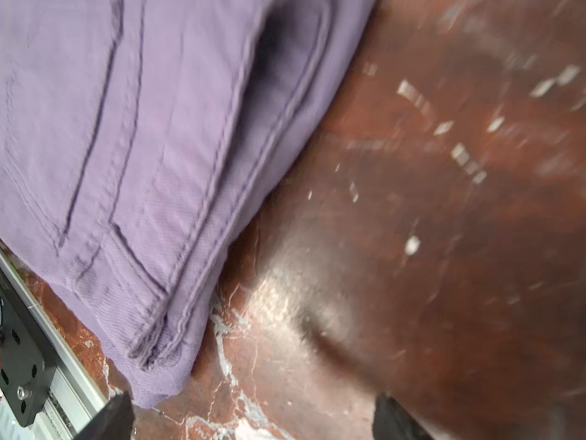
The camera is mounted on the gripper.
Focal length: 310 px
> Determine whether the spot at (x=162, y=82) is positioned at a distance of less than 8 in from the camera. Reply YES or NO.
YES
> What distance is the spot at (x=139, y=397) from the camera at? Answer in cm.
15.3
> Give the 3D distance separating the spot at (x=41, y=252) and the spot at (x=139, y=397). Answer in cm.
9.7
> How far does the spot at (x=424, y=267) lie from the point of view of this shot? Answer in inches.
4.9
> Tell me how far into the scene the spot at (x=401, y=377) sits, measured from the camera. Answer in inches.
4.9
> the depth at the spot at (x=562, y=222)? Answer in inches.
4.3
